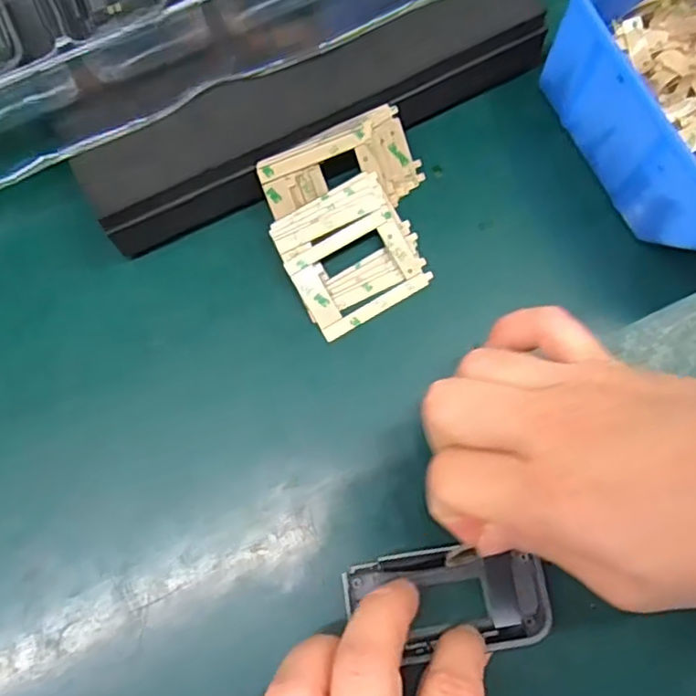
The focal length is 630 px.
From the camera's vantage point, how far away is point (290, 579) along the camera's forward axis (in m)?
0.25

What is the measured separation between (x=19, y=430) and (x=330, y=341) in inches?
5.38

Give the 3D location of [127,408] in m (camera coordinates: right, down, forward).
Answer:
(-0.094, 0.026, 0.271)

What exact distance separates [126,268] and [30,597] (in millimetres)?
142

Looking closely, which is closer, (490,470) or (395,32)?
(490,470)

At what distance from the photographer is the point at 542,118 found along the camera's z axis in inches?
12.02

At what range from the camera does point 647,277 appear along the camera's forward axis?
288 mm

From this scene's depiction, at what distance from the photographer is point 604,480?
18.1cm

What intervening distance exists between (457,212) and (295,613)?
0.616ft

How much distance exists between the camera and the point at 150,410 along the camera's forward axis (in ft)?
0.89

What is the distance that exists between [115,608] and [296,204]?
0.18m

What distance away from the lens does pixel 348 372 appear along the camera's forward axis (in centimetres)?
27.3

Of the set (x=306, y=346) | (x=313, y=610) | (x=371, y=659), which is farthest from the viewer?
(x=306, y=346)

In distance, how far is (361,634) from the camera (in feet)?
0.64

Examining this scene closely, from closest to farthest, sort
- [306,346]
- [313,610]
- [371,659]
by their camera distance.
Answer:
[371,659] < [313,610] < [306,346]

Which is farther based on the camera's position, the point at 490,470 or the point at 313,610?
the point at 313,610

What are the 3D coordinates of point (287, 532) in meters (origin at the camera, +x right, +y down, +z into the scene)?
(-0.025, 0.075, 0.256)

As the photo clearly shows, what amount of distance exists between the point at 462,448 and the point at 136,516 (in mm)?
140

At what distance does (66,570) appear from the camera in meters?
0.25

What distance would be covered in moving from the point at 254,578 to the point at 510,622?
0.330 ft

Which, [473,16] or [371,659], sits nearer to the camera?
[371,659]

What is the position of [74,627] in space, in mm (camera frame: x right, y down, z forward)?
(-107, 109, 246)

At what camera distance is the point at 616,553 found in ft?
0.59
